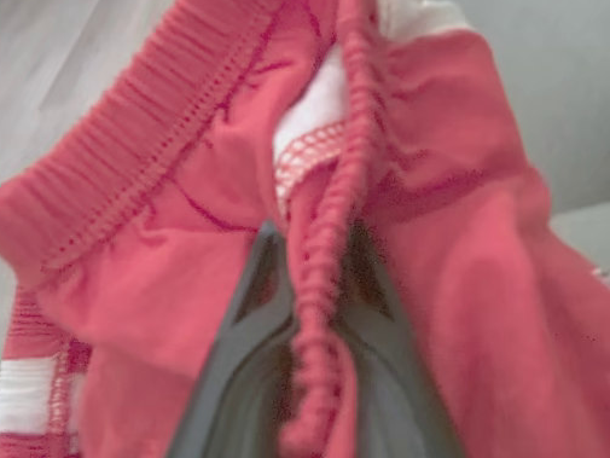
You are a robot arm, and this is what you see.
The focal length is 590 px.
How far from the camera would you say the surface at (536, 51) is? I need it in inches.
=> 20.7
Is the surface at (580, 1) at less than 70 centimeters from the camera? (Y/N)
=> Y
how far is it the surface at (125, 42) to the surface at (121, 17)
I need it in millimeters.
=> 200
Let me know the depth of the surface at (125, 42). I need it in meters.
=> 1.620
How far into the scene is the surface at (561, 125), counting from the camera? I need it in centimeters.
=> 49.6
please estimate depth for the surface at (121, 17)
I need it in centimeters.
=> 176.4
